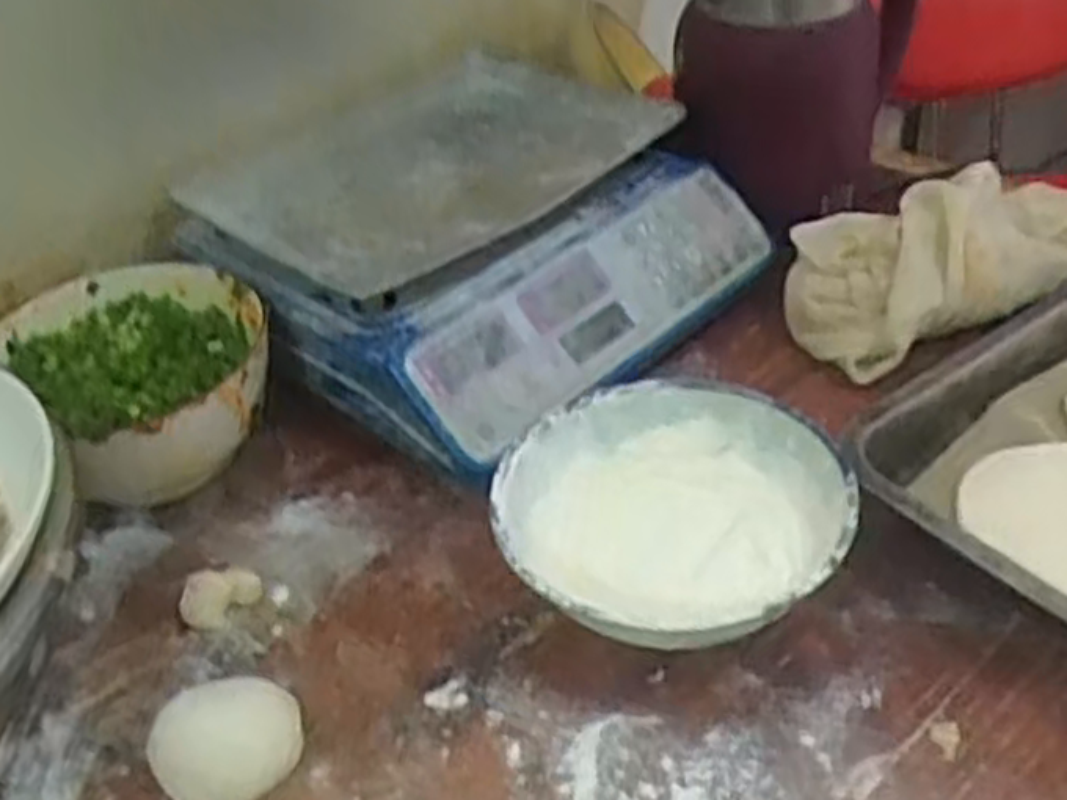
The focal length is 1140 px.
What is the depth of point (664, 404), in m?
0.553
